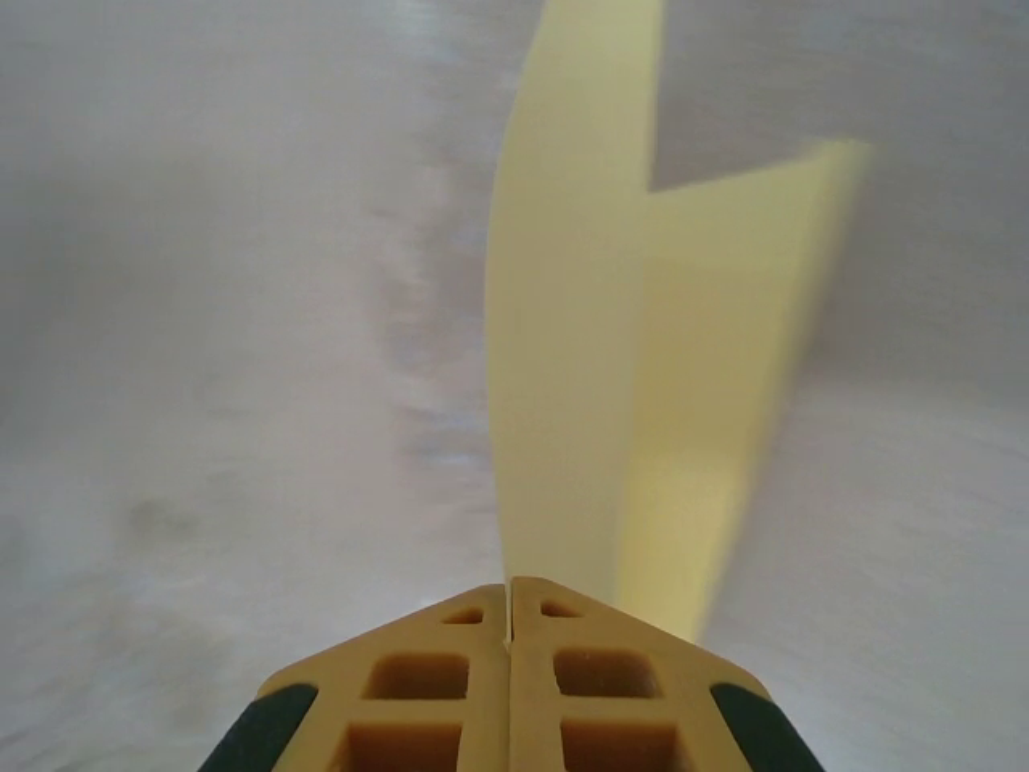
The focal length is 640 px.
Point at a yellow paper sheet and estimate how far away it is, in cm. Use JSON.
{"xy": [648, 312], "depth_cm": 17.9}
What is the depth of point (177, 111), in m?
0.239
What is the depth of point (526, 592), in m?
0.086
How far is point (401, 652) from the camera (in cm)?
7.1
